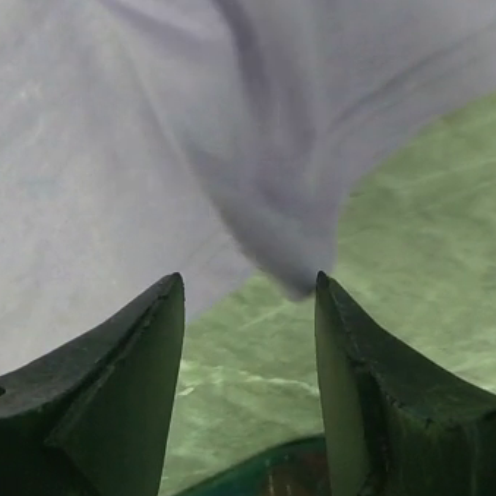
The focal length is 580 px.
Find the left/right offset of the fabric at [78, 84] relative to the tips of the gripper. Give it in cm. That's 4.9cm left.
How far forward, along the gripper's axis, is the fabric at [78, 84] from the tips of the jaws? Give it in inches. About 2.0in.
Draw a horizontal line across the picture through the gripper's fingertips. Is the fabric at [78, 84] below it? No.
